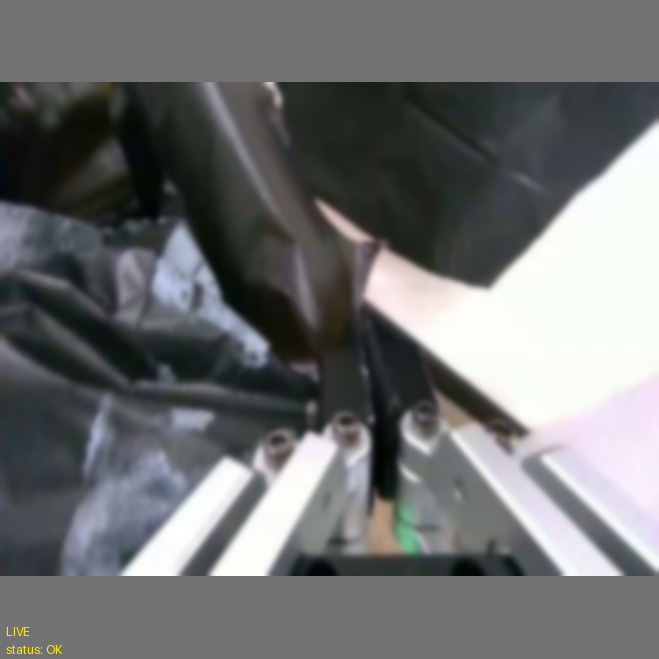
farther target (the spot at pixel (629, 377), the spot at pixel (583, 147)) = The spot at pixel (629, 377).
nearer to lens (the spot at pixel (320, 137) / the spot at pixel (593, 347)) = The spot at pixel (320, 137).
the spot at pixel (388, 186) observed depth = 0.37m.
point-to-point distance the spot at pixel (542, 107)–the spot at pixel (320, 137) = 0.21m.
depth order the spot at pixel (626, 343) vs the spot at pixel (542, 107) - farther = The spot at pixel (626, 343).
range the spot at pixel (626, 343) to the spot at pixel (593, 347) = 0.04m.
